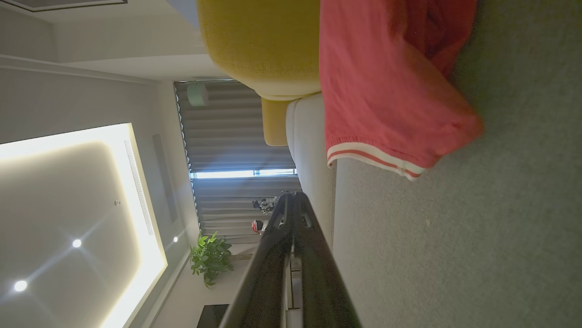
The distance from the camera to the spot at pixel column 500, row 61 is 0.11 m.
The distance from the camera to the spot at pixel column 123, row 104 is 2.74 m.
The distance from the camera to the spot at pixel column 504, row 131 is 0.11 m.
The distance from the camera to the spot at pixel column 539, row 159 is 0.10 m.
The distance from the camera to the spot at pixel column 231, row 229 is 4.34 m.
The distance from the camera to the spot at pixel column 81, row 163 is 2.15 m.
